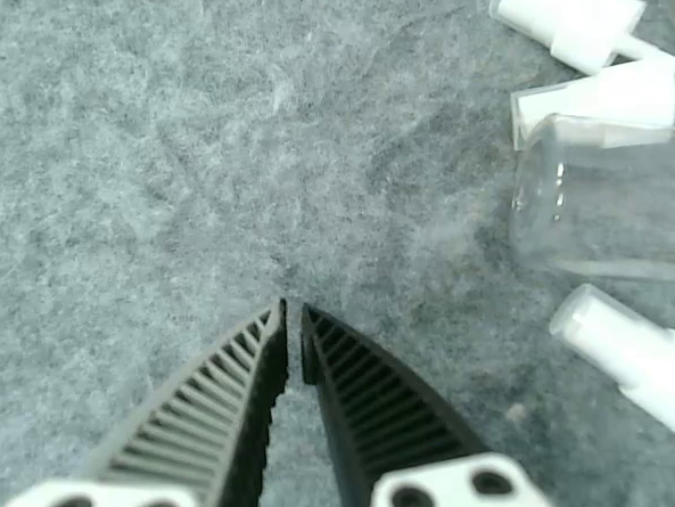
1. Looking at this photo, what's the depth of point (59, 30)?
17.3 cm
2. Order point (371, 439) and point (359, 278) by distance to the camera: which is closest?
point (371, 439)
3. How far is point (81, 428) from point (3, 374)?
2.9 cm
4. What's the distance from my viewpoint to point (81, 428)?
14.5 cm
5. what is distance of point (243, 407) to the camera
9.6 cm
